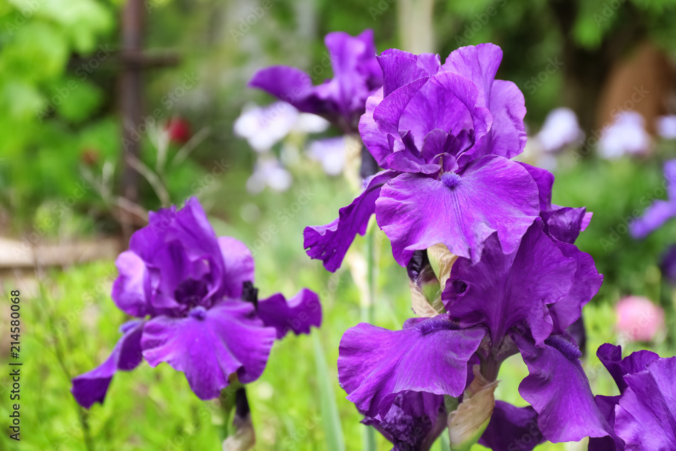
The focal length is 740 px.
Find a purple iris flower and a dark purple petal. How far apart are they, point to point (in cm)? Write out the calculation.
Purple iris flower: at (490, 337), depth: about 33.6 cm
Dark purple petal: at (458, 209), depth: about 32.3 cm
Offset in the image plane: about 6.0 cm
Depth offset = 33.6 - 32.3 = 1.3 cm
Total distance = sqrt(offset in the image plane^2 + depth offset^2) = sqrt(6.0^2 + 1.3^2) = 6.1 cm
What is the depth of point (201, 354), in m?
0.362
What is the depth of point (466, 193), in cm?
32.8
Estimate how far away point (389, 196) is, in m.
0.325
